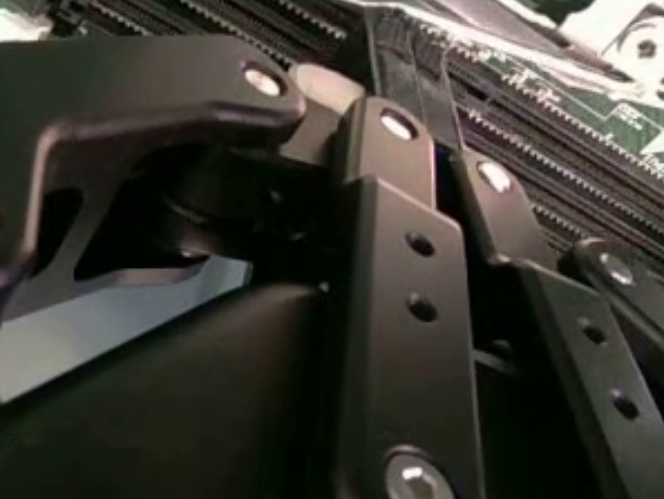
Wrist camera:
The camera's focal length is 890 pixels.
I'd like the distance from the camera to point (361, 146).
(1) 5.8 centimeters
(2) 11.6 centimeters
(3) 23.0 centimeters
(4) 45.6 centimeters
Answer: 2
How far off is point (638, 173) from whoever took this picture?
(1) 17.7 centimeters
(2) 34.5 centimeters
(3) 131.3 centimeters
(4) 67.3 centimeters
Answer: 1
How far does the camera sit from point (314, 321)?
(1) 14.7 centimeters
(2) 9.1 centimeters
Answer: 2
